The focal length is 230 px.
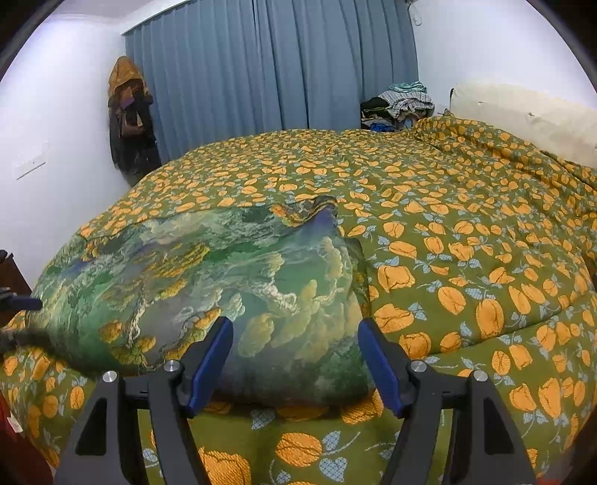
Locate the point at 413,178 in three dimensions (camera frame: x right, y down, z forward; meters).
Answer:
(0.351, -0.235, 0.586)

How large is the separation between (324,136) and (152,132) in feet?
6.081

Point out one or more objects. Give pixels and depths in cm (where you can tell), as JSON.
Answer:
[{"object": "large green garment", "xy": [209, 283], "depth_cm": 18.2}, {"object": "olive bedspread", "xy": [466, 231], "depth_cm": 33.2}, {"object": "cream headboard", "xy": [522, 112]}]

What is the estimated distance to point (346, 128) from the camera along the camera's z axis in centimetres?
200.5

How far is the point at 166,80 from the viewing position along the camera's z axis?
5.419ft

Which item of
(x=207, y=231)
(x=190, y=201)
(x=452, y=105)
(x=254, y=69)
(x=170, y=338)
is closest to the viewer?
(x=170, y=338)

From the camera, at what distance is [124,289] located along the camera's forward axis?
0.588 ft

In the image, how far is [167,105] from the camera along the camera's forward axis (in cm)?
185.1

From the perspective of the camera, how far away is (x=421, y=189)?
51.0cm

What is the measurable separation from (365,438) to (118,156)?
8.879 feet

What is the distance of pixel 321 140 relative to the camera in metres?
1.139

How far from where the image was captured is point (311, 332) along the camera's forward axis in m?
0.148

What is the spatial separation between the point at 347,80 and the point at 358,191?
2.006 meters

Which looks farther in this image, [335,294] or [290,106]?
[290,106]

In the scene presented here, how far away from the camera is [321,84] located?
5.771 feet

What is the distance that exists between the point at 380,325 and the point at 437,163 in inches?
31.71

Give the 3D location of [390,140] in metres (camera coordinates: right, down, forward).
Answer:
(0.553, -0.676, 1.114)

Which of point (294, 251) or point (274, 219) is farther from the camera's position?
point (274, 219)
